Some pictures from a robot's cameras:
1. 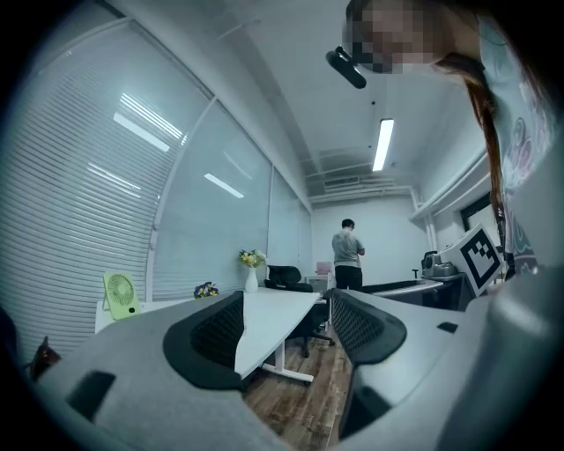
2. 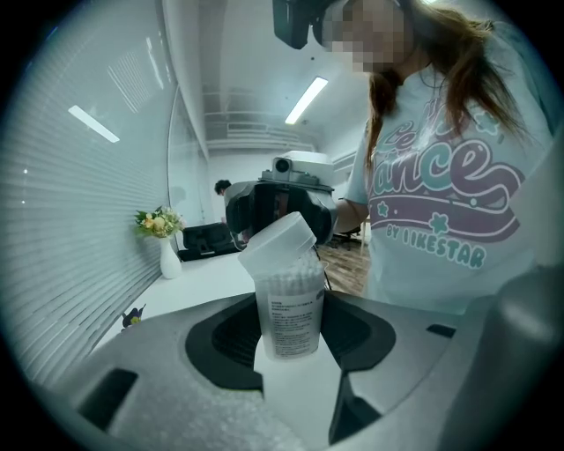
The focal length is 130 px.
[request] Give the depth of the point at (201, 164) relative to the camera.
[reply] 6.7 ft
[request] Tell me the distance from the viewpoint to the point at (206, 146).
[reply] 8.0 ft
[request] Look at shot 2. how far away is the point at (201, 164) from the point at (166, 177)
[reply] 5.4 ft
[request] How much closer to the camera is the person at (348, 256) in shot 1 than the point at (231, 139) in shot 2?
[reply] 1.8 ft
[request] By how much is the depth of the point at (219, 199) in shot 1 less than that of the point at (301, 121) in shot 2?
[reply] 6.1 ft
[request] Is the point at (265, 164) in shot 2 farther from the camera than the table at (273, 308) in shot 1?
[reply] Yes
